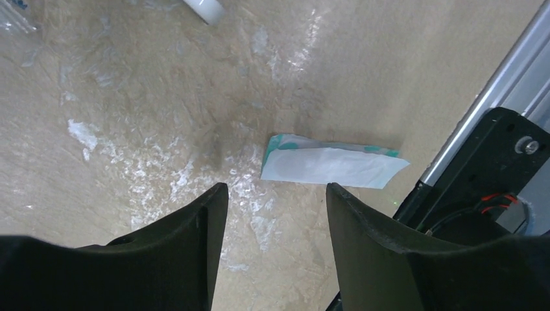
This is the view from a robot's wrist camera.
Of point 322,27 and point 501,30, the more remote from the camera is point 501,30.
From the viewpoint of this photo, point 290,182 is 17.8 cm away.
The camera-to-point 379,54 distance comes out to 15.6 cm.
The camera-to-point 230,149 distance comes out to 15.9 cm.
